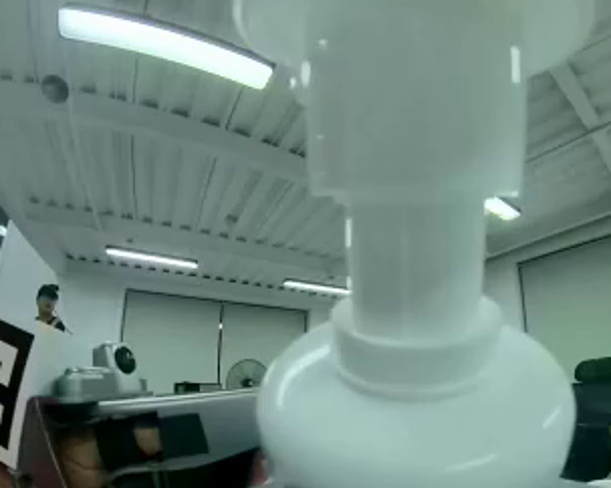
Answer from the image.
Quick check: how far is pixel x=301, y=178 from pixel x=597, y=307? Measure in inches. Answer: 134 in
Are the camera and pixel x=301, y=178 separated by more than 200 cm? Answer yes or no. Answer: yes
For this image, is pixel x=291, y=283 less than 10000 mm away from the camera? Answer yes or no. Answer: yes
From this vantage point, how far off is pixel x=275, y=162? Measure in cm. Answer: 261 cm
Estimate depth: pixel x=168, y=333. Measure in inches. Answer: 216 in
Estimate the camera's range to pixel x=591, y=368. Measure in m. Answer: 1.31 m
